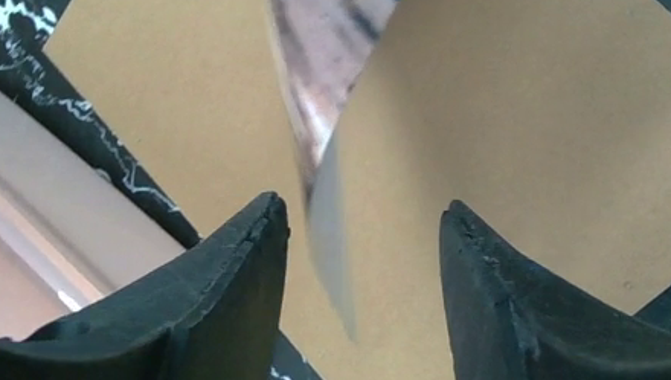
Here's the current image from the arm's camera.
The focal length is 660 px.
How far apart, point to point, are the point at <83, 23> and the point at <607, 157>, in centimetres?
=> 36.9 cm
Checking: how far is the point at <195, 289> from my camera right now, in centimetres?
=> 9.3 cm
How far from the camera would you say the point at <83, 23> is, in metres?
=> 0.477 m
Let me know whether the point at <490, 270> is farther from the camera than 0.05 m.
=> Yes
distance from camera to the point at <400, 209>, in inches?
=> 15.6 in
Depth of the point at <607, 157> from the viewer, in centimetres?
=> 33.8 cm
